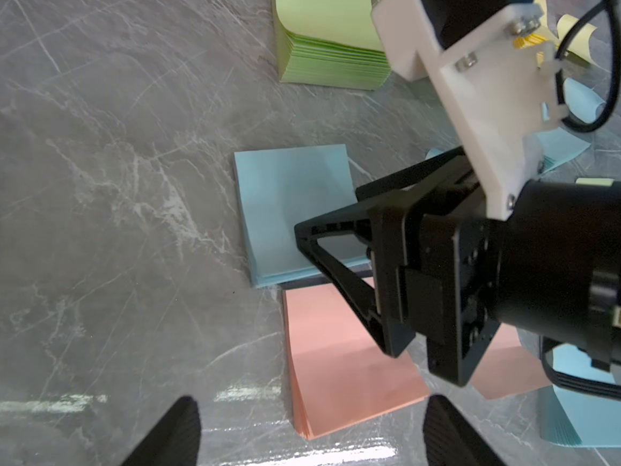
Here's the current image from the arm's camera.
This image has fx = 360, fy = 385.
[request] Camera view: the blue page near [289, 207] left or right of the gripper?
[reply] Left.
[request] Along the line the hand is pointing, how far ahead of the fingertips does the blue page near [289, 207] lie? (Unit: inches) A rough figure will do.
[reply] 6 inches.
